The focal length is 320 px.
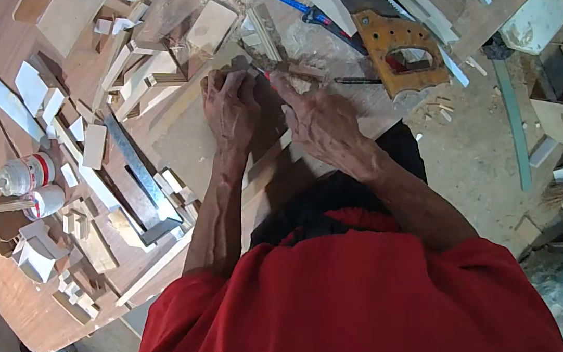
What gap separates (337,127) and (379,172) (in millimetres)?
76

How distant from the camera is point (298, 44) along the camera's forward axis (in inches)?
19.00

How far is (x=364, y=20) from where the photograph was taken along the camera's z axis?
41.3 centimetres

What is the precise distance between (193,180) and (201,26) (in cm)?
26.9

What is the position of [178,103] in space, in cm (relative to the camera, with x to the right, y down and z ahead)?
(-17.7, -12.6, 52.3)

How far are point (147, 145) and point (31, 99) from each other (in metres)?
0.31

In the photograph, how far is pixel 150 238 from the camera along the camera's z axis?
0.59 m

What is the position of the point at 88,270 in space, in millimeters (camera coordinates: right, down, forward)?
(-469, 247, 666)

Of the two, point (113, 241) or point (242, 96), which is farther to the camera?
point (113, 241)

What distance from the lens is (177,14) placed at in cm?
48.8

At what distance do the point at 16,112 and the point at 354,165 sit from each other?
30.83 inches

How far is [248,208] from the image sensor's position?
0.56 m

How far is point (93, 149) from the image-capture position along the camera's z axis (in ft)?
1.82

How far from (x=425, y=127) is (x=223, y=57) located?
101.8 centimetres

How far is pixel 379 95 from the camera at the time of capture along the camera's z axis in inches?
19.20

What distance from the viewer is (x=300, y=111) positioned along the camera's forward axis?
391 millimetres

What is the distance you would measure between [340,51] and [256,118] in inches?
6.94

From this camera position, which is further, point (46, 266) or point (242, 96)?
point (46, 266)

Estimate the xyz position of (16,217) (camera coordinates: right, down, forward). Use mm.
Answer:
(-665, 125, 606)

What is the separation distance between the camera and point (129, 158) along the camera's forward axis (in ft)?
1.83
